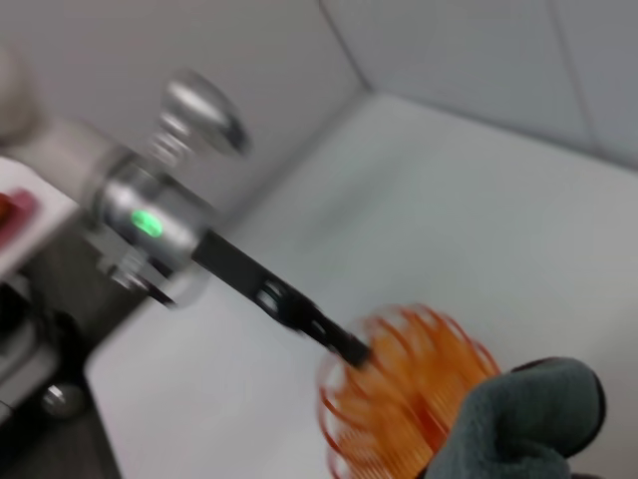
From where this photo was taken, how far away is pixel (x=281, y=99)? Approximately 85.8 centimetres
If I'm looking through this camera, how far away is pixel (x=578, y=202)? Approximately 59.5 centimetres
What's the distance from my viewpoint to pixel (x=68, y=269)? Approximately 253.5 centimetres
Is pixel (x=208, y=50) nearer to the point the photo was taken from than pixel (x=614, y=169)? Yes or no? No
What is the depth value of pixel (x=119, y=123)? Approximately 76.4 centimetres
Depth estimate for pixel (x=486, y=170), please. Approximately 67.9 centimetres
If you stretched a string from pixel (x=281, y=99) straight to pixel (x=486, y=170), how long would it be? Approximately 31.4 centimetres
